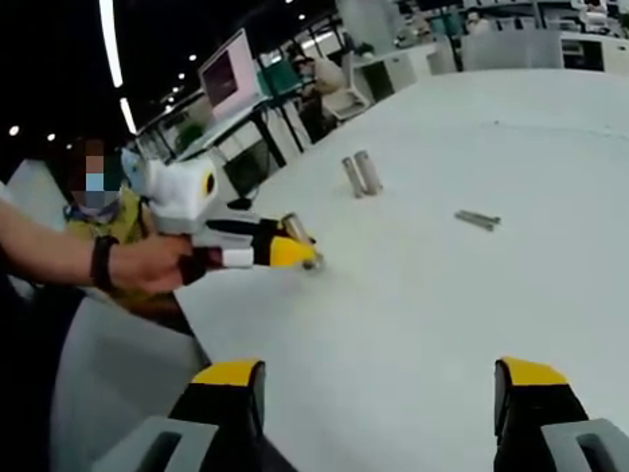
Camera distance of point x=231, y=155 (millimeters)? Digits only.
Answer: 2017
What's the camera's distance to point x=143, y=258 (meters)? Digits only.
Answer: 0.272
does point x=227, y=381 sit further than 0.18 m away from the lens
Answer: no
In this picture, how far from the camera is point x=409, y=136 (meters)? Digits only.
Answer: 0.537
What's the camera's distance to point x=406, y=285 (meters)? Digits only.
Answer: 0.252
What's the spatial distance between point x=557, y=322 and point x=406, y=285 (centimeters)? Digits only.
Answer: 14.1
